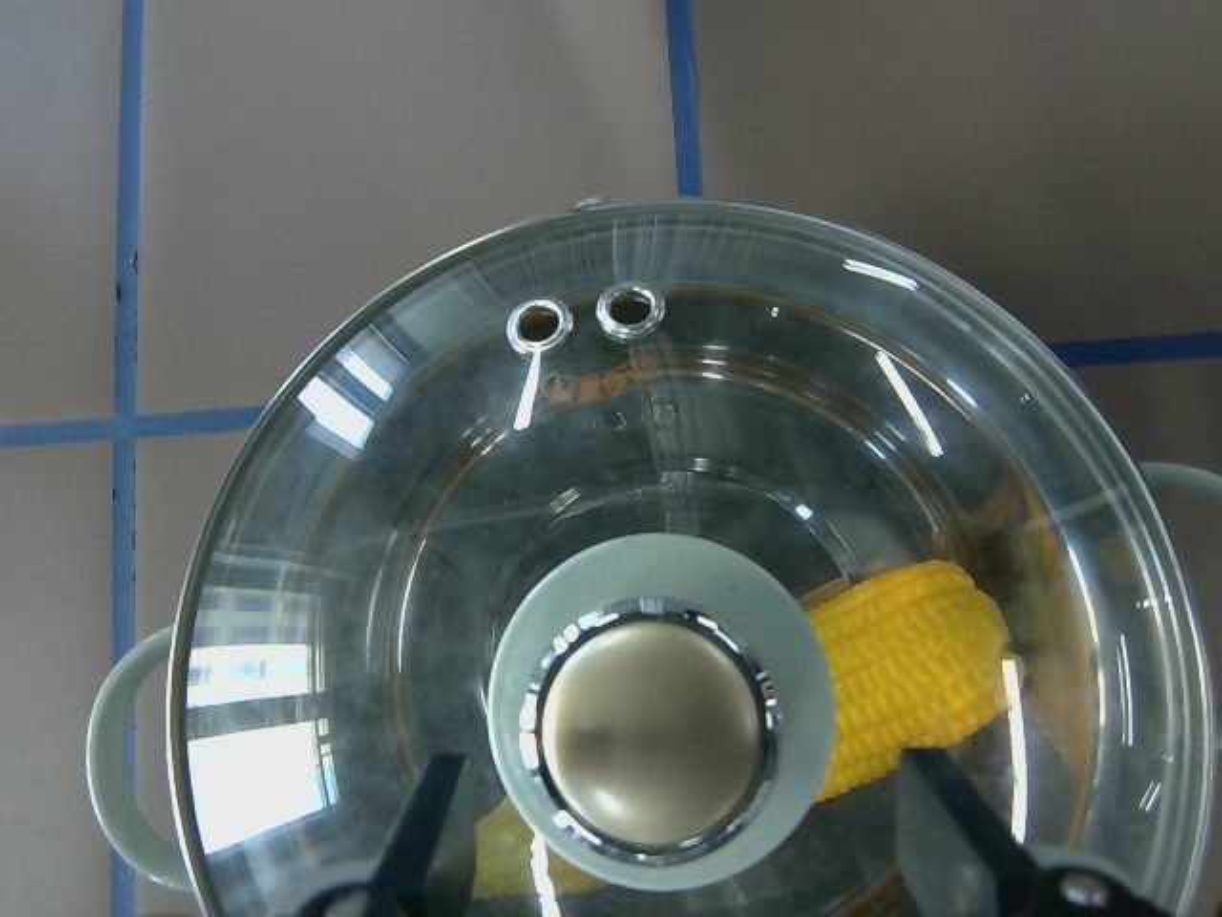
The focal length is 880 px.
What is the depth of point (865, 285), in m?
0.221
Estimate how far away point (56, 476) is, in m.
0.373
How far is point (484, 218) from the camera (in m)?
0.366
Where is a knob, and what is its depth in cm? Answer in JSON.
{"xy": [655, 726], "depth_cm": 15.0}
